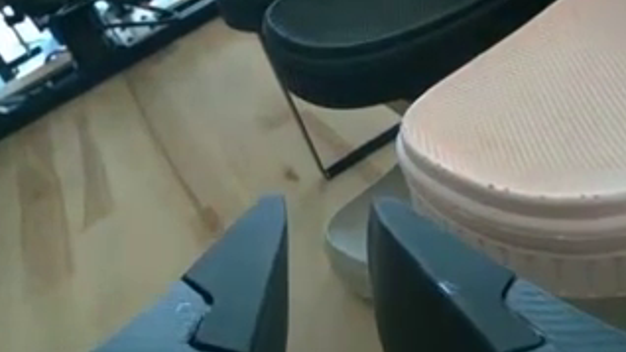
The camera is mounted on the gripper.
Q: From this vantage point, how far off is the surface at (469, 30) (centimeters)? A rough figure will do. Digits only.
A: 21
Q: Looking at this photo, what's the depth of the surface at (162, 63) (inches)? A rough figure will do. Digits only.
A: 29
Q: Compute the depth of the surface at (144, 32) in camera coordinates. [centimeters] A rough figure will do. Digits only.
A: 77
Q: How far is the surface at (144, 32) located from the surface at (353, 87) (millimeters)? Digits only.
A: 609
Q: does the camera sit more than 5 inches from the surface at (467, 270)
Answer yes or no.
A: No
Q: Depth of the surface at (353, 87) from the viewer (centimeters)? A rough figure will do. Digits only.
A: 22
